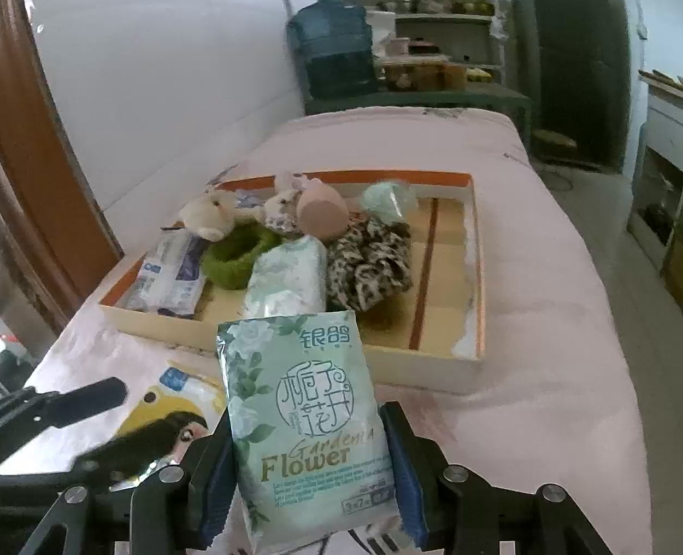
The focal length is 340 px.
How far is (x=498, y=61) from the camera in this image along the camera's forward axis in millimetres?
1709

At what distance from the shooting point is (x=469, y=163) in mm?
435

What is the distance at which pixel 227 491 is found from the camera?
0.251 feet

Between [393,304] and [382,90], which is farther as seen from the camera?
[382,90]

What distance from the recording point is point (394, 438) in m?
0.092

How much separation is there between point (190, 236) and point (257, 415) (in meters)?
0.250

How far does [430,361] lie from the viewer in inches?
6.26

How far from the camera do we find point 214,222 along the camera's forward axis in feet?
0.903

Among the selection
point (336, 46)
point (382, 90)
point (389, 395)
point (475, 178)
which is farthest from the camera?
point (382, 90)

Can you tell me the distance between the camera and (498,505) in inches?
2.51

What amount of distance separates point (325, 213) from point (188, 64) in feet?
1.684

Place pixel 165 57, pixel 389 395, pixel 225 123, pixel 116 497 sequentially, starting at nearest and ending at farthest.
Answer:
pixel 116 497 < pixel 389 395 < pixel 165 57 < pixel 225 123

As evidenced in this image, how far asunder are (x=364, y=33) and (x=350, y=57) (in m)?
0.112

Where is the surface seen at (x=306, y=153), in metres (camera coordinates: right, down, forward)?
(-0.056, -0.213, 0.549)

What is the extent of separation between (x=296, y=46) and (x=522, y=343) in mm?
1247

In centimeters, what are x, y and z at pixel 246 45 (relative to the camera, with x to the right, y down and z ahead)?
(-22.6, -61.2, 69.8)

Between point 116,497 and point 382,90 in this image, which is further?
point 382,90

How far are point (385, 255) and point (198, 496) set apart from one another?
178mm

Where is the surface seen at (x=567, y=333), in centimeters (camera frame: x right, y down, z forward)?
(15.6, 3.2, 19.2)

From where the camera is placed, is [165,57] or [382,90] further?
[382,90]

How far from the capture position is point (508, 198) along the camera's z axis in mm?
346

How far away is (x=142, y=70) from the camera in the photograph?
1.277ft

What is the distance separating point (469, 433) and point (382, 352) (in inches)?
2.54
